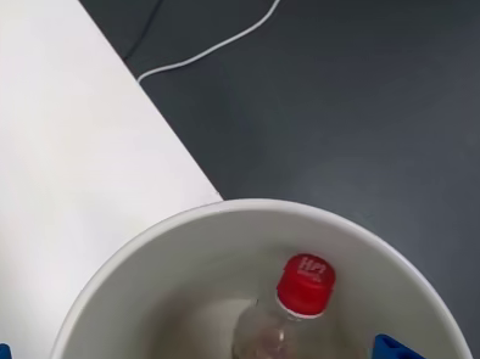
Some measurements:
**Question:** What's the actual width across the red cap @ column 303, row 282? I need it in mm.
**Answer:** 29 mm

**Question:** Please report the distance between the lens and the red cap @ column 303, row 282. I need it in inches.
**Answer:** 10.7 in

